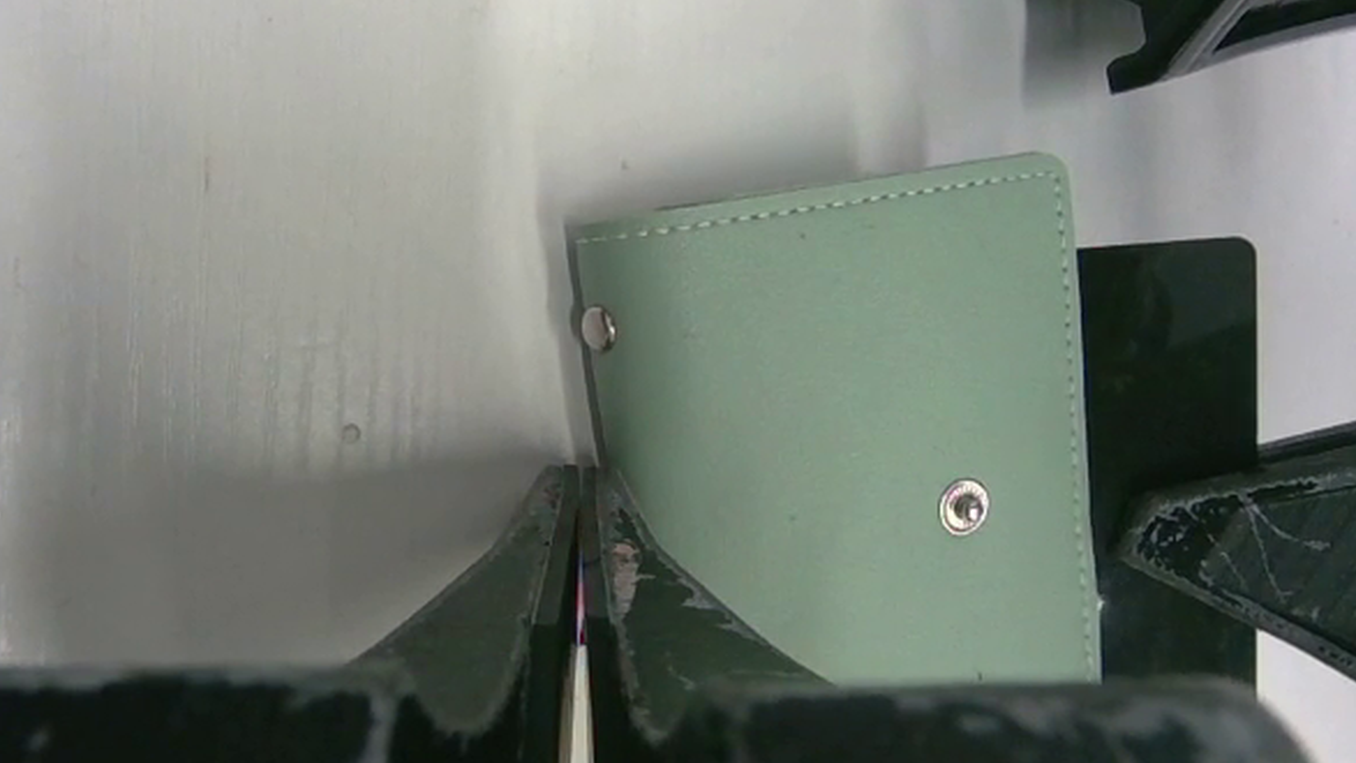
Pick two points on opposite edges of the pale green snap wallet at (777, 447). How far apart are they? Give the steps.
Actual size ≈ 7.4 cm
Endpoints: (609, 465), (1080, 415)
Size in the image = √((1080 − 609)² + (465 − 415)²) = 474 px
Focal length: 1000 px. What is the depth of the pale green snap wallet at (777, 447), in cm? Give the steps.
Depth = focal length × actual size ÷ size in the image = 1000 × 7.4 ÷ 474 = 15.6 cm
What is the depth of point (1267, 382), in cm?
26.4
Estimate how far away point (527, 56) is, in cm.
15.0
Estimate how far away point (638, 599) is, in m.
0.093
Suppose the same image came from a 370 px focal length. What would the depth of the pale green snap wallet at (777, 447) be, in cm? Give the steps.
Depth = focal length × actual size ÷ size in the image = 370 × 7.4 ÷ 474 = 5.8 cm
